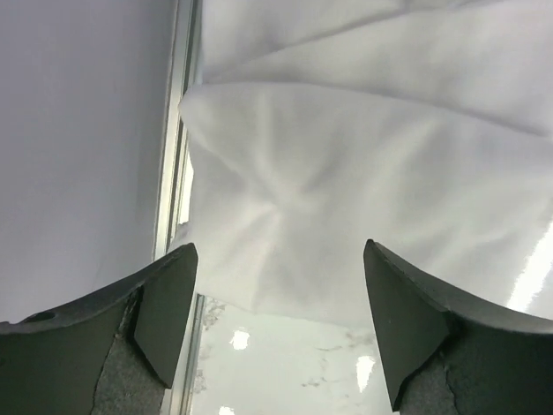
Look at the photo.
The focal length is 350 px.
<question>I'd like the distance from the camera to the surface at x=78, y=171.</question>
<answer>17.8cm</answer>
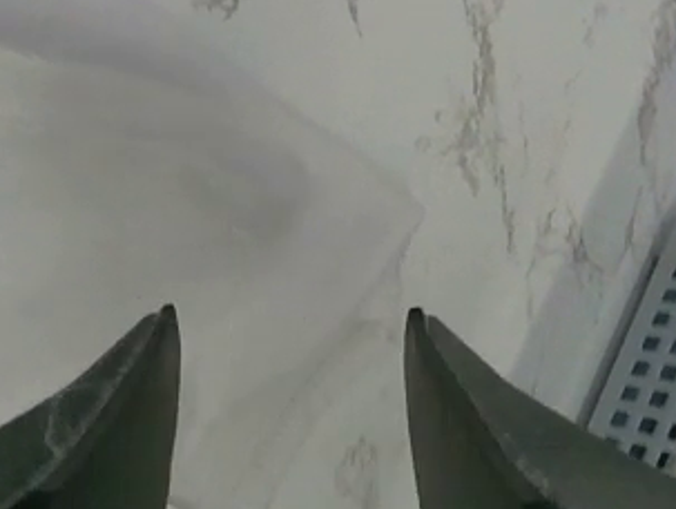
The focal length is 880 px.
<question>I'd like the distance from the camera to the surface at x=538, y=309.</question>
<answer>33.1cm</answer>
